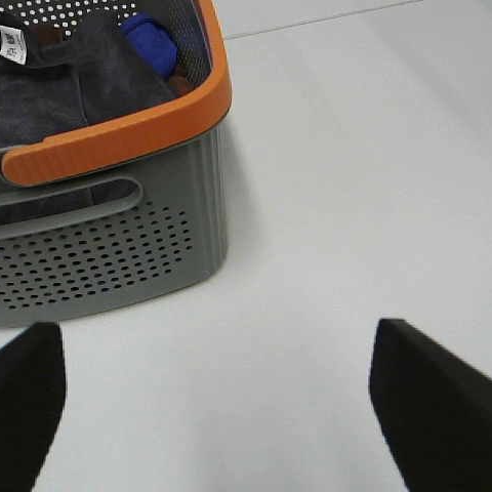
[request] What's the sideways correction so the jaws line up with the gray basket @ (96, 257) (inches)? Answer in a sentence.
[reply] I need to move sideways to line up with the gray basket, and the move is 3.3 inches to the left.
[request] how far do I still have to push forward to be even with the gray basket
In inches, please. Answer in a sentence.
[reply] The fingertips would come level with the gray basket after a forward move of 9.2 inches.
[request] How far is it, along the gripper's heading, from the fingertips to the towel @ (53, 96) (inches)? Answer in a sentence.
[reply] To be level with the towel, the gripper must still advance 15.7 inches.
[request] Based on this wrist cam shot, is the towel left of where the TCP is now?
[reply] Yes.
